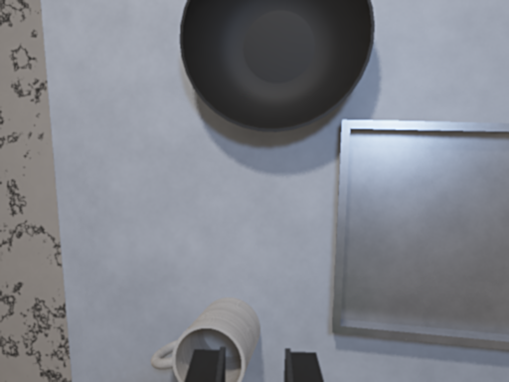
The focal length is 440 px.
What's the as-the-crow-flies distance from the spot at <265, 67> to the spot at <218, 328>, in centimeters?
27.0
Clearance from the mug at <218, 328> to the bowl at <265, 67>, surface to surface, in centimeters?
18.1
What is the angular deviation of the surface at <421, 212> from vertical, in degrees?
90
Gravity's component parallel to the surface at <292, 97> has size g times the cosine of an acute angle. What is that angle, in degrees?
64
